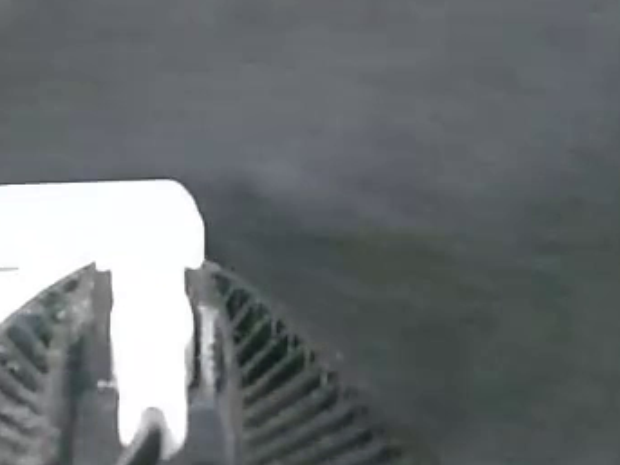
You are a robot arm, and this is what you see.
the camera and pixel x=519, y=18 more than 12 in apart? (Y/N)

N

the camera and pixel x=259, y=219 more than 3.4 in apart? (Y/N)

Y

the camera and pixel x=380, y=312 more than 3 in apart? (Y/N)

Y

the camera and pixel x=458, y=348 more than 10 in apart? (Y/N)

N

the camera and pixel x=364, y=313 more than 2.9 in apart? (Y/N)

Y

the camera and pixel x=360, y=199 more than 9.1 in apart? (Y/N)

N

